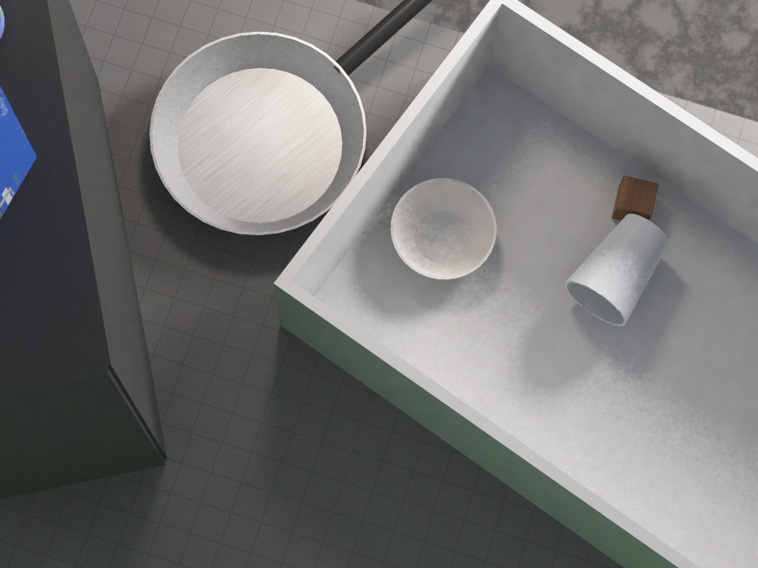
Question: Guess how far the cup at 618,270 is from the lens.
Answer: Around 5.9 ft.

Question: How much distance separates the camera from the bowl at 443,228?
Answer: Looks like 6.2 ft.

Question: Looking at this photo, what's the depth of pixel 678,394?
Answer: Close to 6.1 ft.

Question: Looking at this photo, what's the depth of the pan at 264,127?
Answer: It's about 6.3 ft away.

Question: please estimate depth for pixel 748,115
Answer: Maybe 8.9 ft.

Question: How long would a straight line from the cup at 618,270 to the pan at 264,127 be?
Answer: 1.4 ft or so.

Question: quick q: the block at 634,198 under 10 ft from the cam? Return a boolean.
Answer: true

